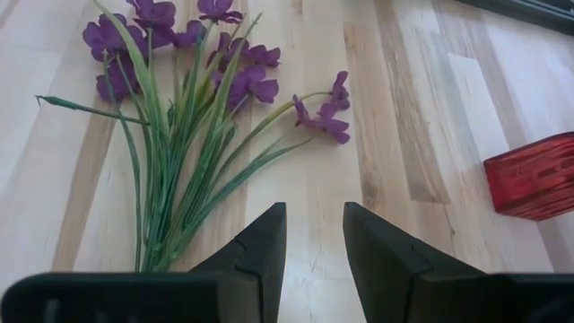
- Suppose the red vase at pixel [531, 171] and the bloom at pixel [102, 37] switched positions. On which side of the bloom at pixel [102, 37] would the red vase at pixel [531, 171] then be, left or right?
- Left
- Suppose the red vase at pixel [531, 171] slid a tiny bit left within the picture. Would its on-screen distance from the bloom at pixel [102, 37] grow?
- No
